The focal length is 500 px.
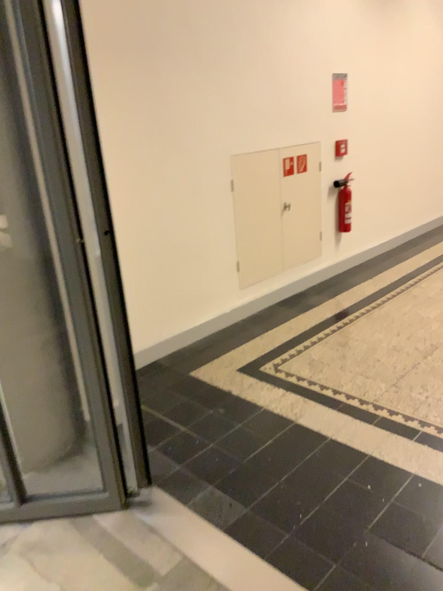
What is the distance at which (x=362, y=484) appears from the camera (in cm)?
202

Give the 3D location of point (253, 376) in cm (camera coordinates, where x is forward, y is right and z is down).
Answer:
(295, 20, 52)

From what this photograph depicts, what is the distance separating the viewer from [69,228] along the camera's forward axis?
1656 millimetres

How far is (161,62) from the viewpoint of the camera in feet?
9.63

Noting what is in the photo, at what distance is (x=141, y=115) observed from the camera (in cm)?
290

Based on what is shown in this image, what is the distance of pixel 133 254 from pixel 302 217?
179cm

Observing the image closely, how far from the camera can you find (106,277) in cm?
181

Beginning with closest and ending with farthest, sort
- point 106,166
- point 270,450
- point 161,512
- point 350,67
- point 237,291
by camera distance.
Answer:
point 161,512
point 270,450
point 106,166
point 237,291
point 350,67

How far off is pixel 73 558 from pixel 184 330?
6.06 ft

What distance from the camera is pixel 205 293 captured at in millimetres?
3555

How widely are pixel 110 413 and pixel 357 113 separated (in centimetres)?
377

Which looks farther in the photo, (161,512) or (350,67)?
(350,67)

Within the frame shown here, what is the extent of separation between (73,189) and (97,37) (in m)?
1.36

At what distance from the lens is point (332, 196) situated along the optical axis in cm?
453

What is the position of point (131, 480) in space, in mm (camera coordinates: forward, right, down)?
(2059, -369, 793)

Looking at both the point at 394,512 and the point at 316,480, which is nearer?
the point at 394,512

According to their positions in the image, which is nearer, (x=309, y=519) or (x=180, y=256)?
(x=309, y=519)

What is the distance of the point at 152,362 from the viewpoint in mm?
3207

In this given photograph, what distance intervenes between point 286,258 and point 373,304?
81cm

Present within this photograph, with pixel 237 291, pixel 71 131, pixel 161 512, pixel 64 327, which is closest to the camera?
pixel 71 131

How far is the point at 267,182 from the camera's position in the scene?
3830 mm

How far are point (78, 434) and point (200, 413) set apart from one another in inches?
26.7

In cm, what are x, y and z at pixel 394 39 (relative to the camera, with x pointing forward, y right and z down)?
(470, 165, -237)
